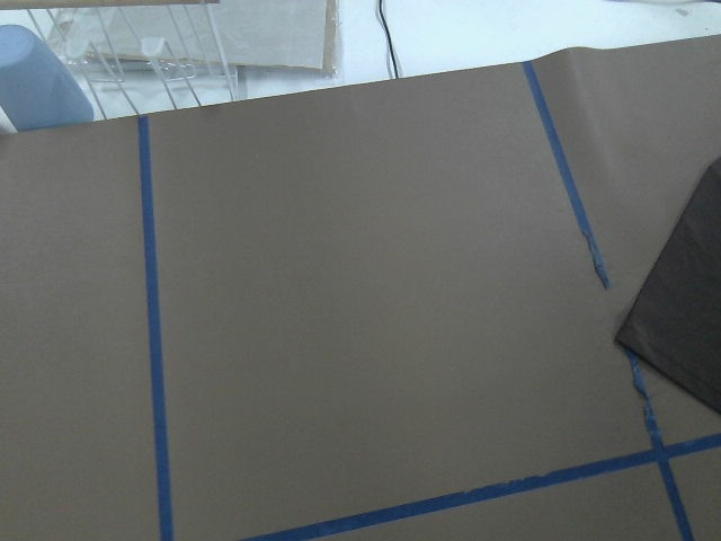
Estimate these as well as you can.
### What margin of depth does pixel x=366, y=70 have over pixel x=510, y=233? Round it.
Pixel x=366, y=70 is farther by 0.14 meters.

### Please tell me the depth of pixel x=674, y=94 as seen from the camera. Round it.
About 0.56 meters.

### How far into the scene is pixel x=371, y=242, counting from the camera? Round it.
The depth is 0.49 meters.

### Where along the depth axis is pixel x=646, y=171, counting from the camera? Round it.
0.52 meters, roughly.

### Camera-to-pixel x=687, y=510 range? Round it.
I'd say 0.43 meters.

